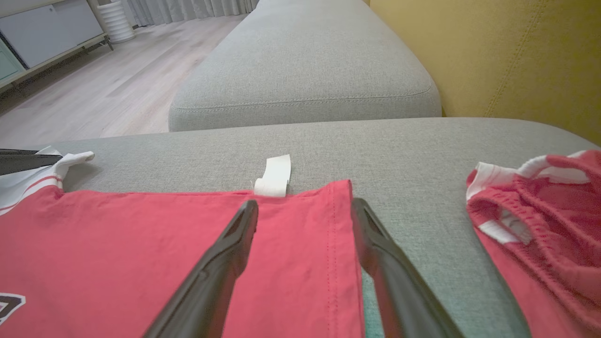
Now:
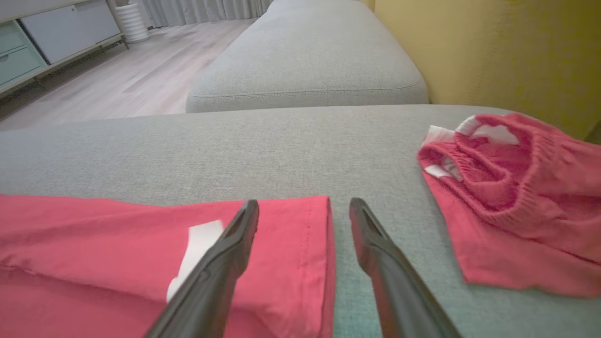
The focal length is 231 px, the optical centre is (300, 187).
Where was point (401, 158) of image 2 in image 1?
[439, 203]
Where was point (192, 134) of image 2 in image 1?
[170, 168]
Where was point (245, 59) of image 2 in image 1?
[234, 64]
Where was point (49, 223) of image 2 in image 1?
out of view
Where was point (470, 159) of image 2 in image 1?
[540, 216]
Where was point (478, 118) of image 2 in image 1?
[547, 159]
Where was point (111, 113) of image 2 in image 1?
[94, 120]
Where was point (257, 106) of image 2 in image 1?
[249, 118]
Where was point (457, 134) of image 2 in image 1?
[518, 178]
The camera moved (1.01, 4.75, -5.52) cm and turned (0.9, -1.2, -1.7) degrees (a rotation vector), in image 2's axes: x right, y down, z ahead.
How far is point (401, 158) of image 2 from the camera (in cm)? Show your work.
Same point in image 1: (439, 203)
Lens distortion: small
Corrected for the turn = (439, 203) rotated by (-0.9, 1.2, 1.7) degrees = (445, 211)
Disparity in y = 211 − 158 = 53 px
Pixels from centre = 211 − 187 = 24 px
Depth = (focal length × move down − pixels from centre × move ahead) ÷ disparity = (231 × 4.75 − 24 × (-5.52)) ÷ 53 = (1097.25 − (-132.48)) ÷ 53 = 1229.73 ÷ 53 = 23.2 cm
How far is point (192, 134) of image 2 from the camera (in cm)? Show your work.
Same point in image 1: (170, 168)
Lens distortion: small
Corrected for the turn = (170, 168) rotated by (-0.9, 1.2, 1.7) degrees = (177, 168)
Disparity in y = 168 − 134 = 34 px
Pixels from centre = 168 − 187 = -19 px
Depth = (focal length × move down − pixels from centre × move ahead) ÷ disparity = (231 × 4.75 − (-19) × (-5.52)) ÷ 34 = (1097.25 − 104.88) ÷ 34 = 992.37 ÷ 34 = 29.2 cm
